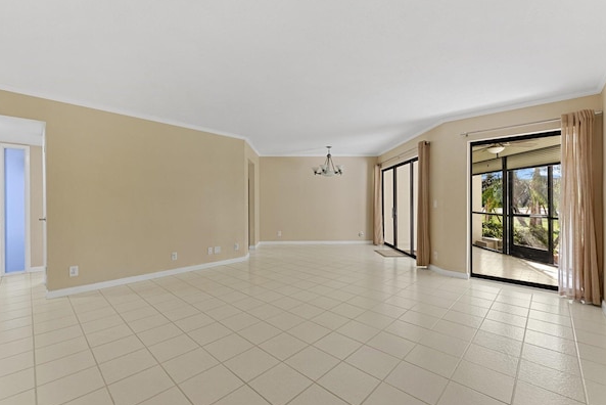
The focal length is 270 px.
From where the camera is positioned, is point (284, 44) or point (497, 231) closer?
point (284, 44)

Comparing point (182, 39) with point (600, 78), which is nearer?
point (182, 39)

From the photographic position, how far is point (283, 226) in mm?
8161

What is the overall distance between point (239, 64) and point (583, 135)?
4.21m

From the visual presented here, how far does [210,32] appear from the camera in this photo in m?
2.20

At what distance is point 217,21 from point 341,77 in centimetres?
145

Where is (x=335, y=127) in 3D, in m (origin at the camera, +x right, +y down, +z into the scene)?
(0.61, -1.42, 5.14)

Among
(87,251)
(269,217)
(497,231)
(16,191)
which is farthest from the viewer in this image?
(269,217)

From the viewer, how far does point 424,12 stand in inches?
78.7

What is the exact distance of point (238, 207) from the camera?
5.64 m

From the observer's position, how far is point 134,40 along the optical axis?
2304 millimetres

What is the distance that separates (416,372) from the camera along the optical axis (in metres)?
2.01

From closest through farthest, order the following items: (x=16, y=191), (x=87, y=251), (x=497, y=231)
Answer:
(x=87, y=251) < (x=16, y=191) < (x=497, y=231)

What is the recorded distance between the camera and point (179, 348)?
91.8 inches

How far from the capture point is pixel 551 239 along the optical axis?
535cm

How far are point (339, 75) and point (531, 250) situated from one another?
5.66 metres

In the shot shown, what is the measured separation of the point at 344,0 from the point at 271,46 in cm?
80

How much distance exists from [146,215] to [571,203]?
6021 millimetres

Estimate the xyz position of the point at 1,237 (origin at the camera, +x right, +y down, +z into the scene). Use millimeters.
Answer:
(-5186, 607, 4568)

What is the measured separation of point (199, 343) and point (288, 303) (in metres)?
1.22

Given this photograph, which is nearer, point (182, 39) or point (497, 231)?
point (182, 39)

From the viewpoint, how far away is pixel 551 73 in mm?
2993

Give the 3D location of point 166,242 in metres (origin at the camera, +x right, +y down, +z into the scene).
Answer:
(-2.34, 0.69, 4.58)
